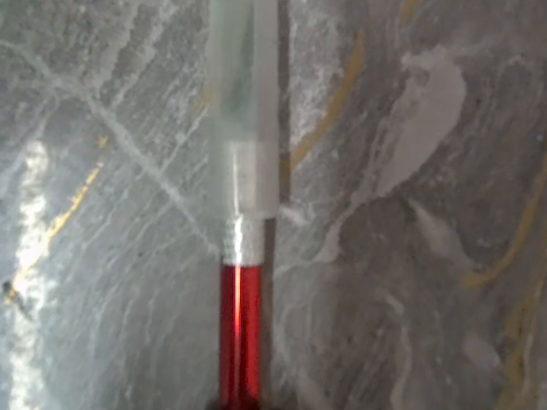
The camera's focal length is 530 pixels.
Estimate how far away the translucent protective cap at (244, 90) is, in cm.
10.1
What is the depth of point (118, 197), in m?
0.097
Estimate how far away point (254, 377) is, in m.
0.096
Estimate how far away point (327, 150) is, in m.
0.099
